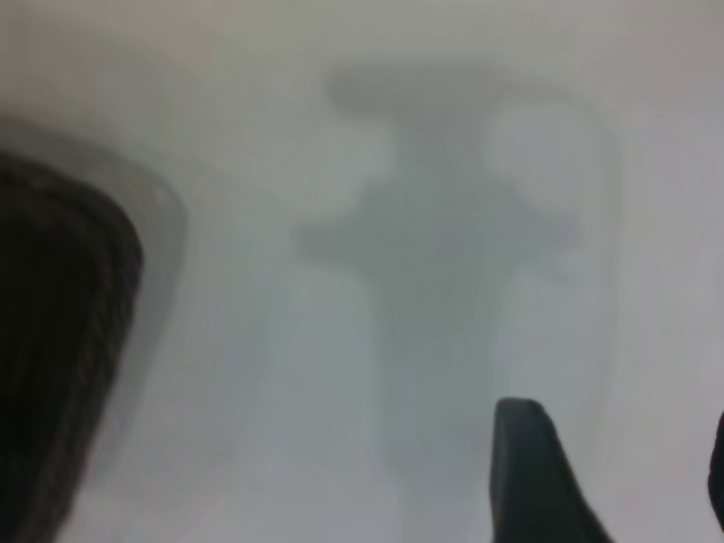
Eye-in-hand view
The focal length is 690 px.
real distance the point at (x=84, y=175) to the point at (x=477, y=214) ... 0.22 m
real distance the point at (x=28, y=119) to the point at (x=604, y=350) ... 0.35 m
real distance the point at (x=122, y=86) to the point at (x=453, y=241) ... 0.20 m
